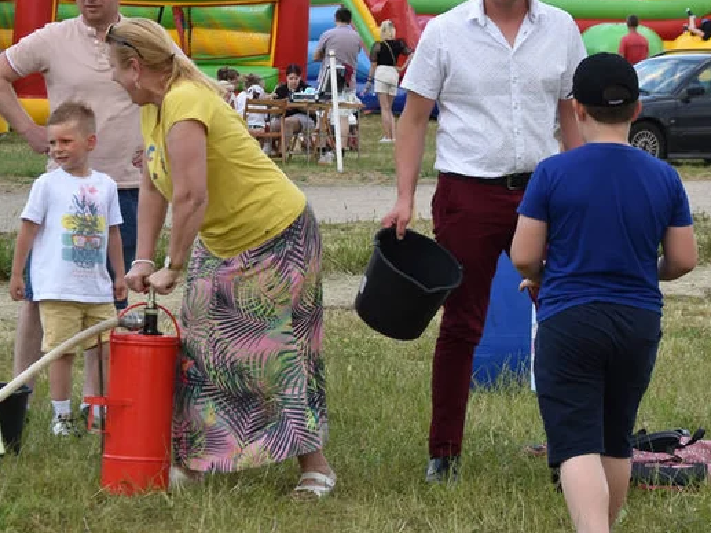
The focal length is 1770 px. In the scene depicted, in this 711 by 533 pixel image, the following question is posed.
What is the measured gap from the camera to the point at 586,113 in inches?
209

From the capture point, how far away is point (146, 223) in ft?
21.2

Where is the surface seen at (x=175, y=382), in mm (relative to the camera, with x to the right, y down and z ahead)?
(-653, 421, 6432)

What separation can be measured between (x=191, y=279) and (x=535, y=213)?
1.60 meters

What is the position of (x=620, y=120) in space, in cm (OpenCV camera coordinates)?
(79, -44, 528)

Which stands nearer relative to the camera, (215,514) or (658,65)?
(215,514)

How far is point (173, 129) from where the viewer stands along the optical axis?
6.02 metres

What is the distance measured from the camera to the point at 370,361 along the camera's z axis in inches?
355

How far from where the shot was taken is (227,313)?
6283 millimetres

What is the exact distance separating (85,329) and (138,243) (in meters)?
0.41

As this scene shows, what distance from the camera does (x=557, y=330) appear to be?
17.3 ft

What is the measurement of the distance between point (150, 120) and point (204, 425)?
1107 millimetres

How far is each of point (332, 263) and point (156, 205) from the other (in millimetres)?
6378

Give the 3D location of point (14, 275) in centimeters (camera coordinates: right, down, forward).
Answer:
(-141, 4, 733)

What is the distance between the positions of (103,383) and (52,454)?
3.22ft

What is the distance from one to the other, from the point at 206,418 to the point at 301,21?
75.3ft

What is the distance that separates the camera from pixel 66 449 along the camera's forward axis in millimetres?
6873

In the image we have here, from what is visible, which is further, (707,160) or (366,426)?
(707,160)

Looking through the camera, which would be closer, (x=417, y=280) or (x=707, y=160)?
(x=417, y=280)

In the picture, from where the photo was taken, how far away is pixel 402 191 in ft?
21.4

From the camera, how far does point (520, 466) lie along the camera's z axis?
6.74 meters

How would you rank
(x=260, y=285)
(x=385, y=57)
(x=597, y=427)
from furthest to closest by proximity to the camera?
(x=385, y=57) → (x=260, y=285) → (x=597, y=427)

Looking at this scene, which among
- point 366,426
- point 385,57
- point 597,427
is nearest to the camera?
point 597,427
